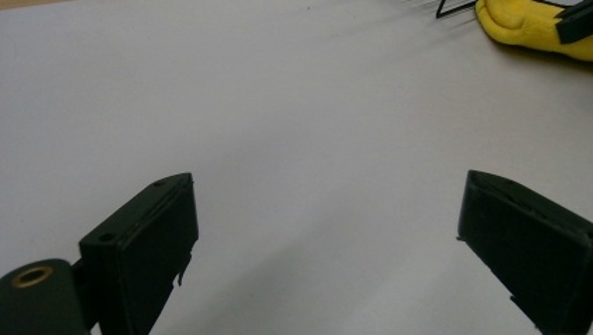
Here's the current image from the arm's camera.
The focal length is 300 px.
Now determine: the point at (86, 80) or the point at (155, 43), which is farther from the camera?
the point at (155, 43)
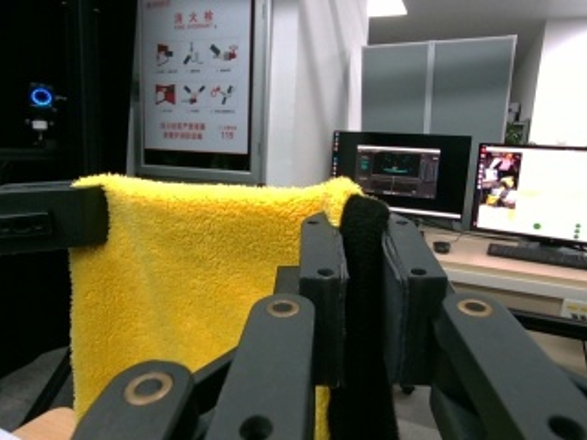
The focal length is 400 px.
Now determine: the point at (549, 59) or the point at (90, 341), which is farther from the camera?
the point at (549, 59)
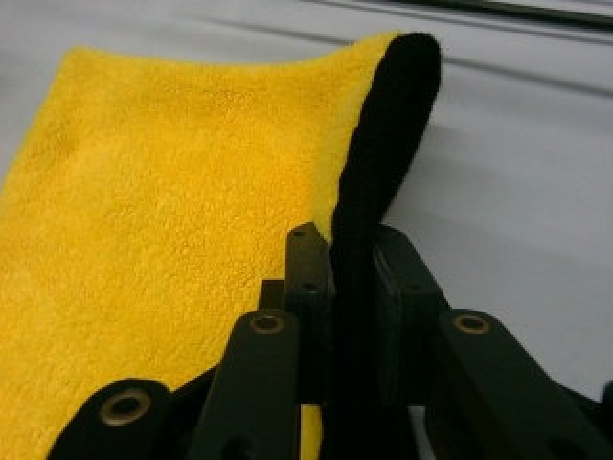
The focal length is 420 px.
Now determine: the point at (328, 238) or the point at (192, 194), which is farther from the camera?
the point at (192, 194)
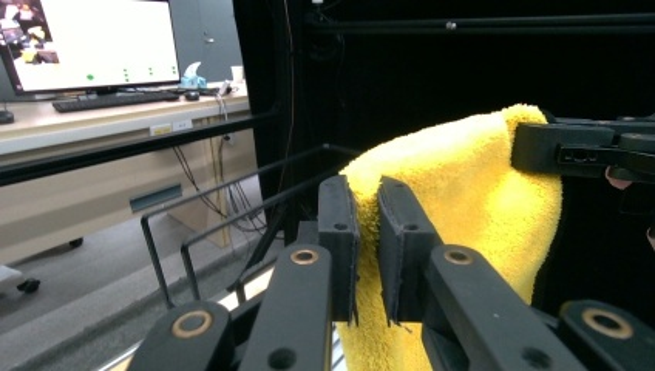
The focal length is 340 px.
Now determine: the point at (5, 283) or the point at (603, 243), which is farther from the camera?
the point at (5, 283)
